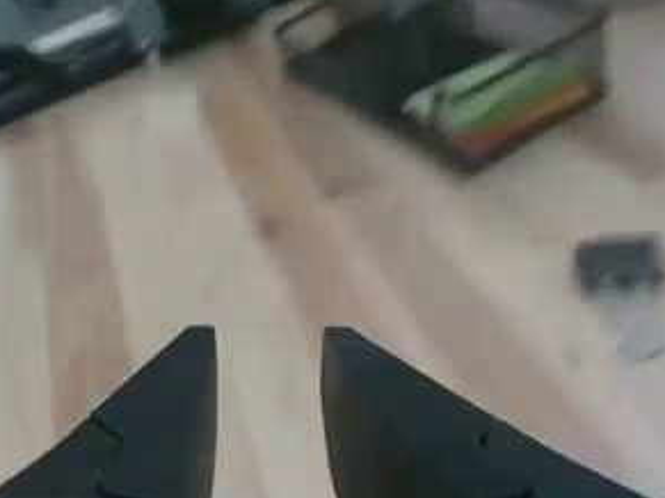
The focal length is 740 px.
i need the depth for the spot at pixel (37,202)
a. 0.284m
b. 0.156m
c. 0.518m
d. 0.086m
c. 0.518m
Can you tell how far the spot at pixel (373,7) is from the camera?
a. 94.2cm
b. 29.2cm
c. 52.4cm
c. 52.4cm
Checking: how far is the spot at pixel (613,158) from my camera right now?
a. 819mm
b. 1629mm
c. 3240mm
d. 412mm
d. 412mm
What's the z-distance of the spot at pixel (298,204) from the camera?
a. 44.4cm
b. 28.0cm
a. 44.4cm
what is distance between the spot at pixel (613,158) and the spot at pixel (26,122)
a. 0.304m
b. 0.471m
b. 0.471m
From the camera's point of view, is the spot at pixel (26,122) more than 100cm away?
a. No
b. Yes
a. No
